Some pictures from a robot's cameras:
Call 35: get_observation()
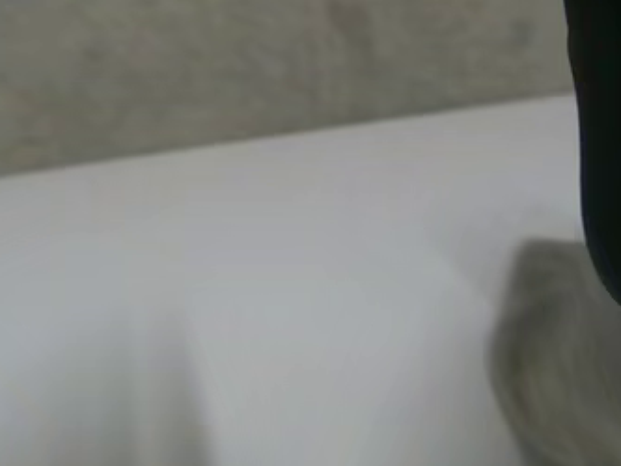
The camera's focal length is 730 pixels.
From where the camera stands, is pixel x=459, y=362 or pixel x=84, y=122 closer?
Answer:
pixel x=459, y=362
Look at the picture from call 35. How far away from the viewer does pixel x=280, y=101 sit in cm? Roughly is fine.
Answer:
approx. 70 centimetres
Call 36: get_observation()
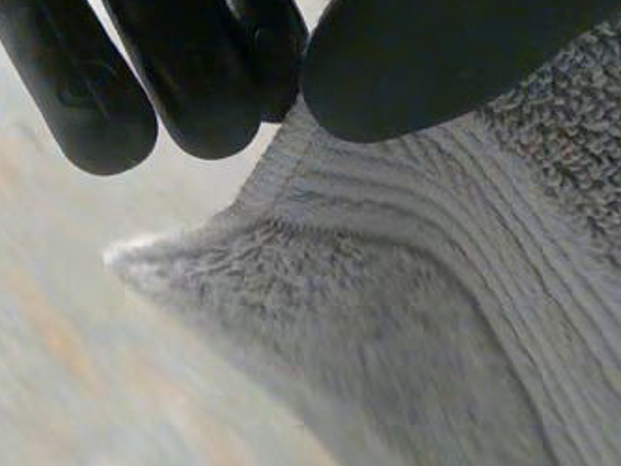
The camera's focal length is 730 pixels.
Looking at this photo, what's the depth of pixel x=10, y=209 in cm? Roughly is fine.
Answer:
approx. 58 centimetres
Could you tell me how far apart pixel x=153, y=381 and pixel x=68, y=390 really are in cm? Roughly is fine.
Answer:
approx. 6 centimetres
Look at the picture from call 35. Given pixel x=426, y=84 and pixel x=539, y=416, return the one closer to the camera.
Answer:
pixel x=539, y=416
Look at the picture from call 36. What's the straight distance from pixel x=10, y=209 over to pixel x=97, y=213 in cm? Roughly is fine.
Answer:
approx. 7 centimetres
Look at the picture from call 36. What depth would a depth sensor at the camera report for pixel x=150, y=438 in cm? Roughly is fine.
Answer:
approx. 54 centimetres
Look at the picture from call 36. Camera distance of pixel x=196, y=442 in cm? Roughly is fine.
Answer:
approx. 54 centimetres
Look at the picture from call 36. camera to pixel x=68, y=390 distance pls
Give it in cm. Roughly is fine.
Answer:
approx. 55 centimetres
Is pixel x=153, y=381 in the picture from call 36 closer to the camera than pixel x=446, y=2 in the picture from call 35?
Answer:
yep
